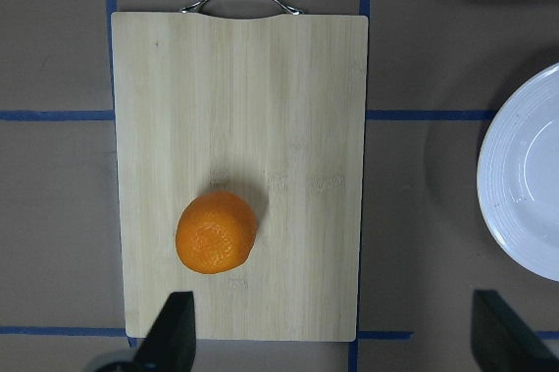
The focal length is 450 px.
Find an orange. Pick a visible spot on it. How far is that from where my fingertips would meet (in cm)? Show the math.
Where the fingertips would meet: pixel (328, 304), depth ≈ 16.0 cm
Orange: pixel (217, 232), depth ≈ 39.1 cm
Ahead = object depth - fingertip depth = 39.1 - 16.0 = 23.1 cm
Right of the fingertips ≈ -7.9 cm
Down from the fingertips ≈ 2.2 cm
Straight-line distance = √(ahead² + right² + down²) = √(23.1² + (-7.9)² + 2.2²) = 24.5 cm
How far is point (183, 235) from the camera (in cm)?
39.3
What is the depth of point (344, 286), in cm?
47.0
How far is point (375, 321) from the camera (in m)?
0.483
